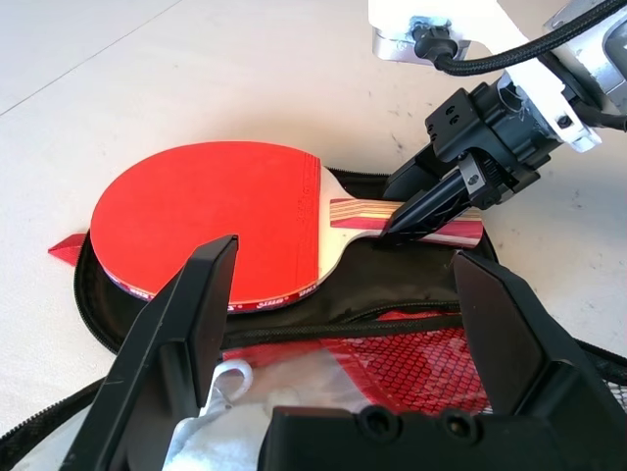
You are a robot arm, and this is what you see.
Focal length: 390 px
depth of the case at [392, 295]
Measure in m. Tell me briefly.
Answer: 0.252 meters, roughly.
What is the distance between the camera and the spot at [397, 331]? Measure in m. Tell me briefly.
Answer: Estimated at 0.224 meters.
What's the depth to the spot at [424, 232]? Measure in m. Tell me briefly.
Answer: Roughly 0.255 meters.
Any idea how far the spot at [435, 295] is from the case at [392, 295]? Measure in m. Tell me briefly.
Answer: Roughly 0.028 meters in a straight line.
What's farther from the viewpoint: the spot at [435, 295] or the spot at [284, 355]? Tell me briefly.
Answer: The spot at [435, 295], by depth.
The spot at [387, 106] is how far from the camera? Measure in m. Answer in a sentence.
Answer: I'd say 0.367 meters.
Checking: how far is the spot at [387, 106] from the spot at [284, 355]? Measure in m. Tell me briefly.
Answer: Somewhere around 0.257 meters.
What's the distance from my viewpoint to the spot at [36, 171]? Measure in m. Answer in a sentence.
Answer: Its depth is about 0.309 meters.
